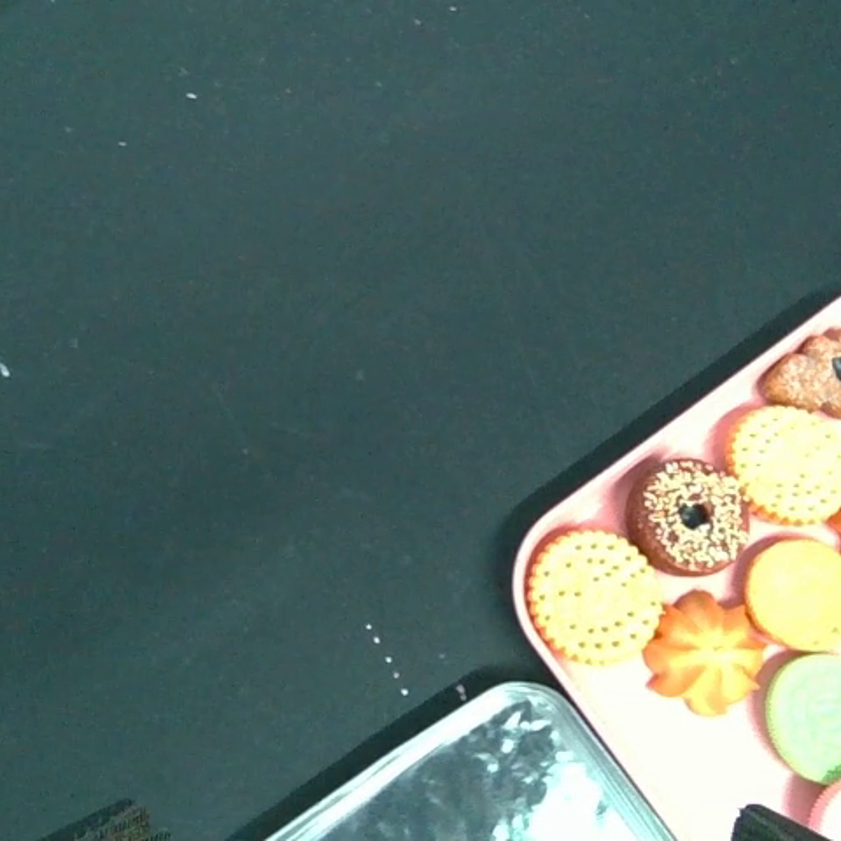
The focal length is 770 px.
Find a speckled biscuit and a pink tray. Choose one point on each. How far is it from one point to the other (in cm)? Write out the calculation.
Speckled biscuit: pixel (684, 507), depth ≈ 28.1 cm
Pink tray: pixel (705, 770), depth ≈ 26.5 cm
Offset in the image plane ≈ 9.0 cm
Depth offset = 28.1 − 26.5 = 1.6 cm
Total distance = √(offset in the image plane² + depth offset²) = √(9.0² + 1.6²) = 9.1 cm
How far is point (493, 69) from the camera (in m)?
0.366
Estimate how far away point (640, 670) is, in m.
0.275
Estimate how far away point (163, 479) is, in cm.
30.0
